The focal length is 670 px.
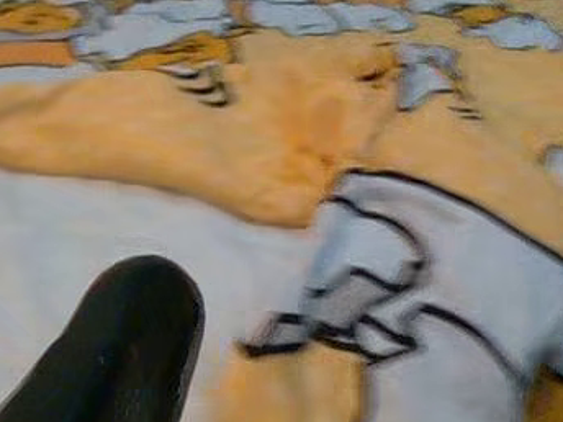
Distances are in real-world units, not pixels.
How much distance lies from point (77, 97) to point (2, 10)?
1.027 ft

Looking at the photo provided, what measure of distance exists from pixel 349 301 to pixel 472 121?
0.156m

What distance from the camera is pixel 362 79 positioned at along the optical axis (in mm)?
495

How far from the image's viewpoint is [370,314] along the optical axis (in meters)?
0.348

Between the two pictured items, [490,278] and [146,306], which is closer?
[146,306]

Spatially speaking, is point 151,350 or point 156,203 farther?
point 156,203

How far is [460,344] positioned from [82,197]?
0.260 metres

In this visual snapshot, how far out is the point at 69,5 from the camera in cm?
77.1

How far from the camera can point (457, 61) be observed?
64.7 centimetres

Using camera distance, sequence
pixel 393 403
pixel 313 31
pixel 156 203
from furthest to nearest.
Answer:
pixel 313 31 > pixel 156 203 > pixel 393 403

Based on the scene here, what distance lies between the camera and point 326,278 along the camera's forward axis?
14.19 inches

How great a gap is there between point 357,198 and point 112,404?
331 mm

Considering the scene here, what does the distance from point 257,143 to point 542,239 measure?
8.14 inches

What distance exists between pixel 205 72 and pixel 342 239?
8.57 inches

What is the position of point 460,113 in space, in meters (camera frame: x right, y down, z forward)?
(0.118, -0.064, 0.433)

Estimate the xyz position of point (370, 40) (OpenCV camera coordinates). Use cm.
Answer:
(9.3, -17.5, 69.6)

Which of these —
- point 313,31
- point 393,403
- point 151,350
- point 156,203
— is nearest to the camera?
point 151,350

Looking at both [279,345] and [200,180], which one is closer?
[279,345]

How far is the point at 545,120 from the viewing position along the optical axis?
21.50 inches

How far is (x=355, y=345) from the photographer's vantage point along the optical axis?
0.338 metres

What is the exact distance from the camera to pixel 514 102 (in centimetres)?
57.2

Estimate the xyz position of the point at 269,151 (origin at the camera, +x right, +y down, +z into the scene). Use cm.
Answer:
(-0.8, -4.0, 46.9)

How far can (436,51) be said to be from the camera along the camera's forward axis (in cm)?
66.8
